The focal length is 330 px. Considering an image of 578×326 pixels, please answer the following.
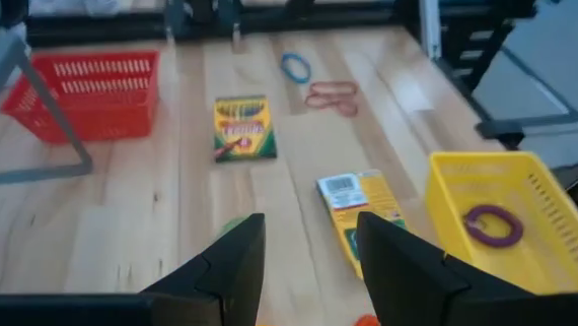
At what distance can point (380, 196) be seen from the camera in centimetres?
34.3

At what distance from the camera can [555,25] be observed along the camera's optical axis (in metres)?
2.587

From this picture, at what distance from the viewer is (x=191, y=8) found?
0.532m

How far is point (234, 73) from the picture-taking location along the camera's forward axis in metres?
0.493

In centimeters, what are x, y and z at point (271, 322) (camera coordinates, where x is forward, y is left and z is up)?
(26.7, 1.5, -13.1)

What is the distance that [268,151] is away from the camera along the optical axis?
381mm

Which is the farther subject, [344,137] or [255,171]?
[344,137]

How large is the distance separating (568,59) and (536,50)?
0.196 m

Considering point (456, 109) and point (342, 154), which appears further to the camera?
point (456, 109)

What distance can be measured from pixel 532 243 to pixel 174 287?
0.373 metres

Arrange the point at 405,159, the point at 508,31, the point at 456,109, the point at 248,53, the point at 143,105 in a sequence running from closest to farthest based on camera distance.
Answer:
the point at 143,105 < the point at 405,159 < the point at 456,109 < the point at 248,53 < the point at 508,31

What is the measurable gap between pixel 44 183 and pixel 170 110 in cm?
16.5

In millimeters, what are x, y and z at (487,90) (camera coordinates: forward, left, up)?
(1987, -1194, 434)

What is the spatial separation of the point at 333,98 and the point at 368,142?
3.67 inches

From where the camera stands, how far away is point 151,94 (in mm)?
389

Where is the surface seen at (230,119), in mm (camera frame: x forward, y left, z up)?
(411, 73, 54)

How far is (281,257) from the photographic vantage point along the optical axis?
305 millimetres

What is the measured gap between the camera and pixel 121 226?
12.50 inches

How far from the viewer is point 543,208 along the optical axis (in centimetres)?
31.4

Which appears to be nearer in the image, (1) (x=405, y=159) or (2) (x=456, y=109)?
(1) (x=405, y=159)

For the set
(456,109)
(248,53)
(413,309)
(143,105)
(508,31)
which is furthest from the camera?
(508,31)

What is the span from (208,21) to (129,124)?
256 millimetres

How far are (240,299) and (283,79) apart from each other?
446 mm
